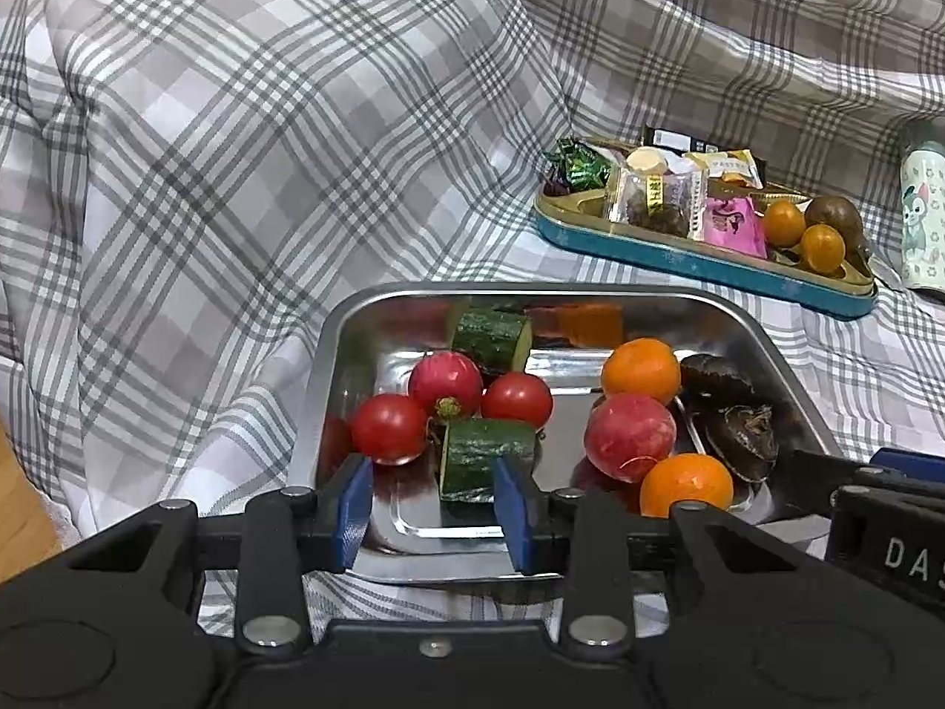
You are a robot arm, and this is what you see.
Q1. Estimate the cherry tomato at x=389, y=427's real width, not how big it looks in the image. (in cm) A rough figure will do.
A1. 3

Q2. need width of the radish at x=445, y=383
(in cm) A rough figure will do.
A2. 3

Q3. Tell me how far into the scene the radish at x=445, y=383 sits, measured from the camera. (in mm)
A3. 252

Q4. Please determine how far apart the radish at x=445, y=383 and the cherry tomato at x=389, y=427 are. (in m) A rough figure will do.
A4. 0.03

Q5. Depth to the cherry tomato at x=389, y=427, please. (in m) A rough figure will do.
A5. 0.24

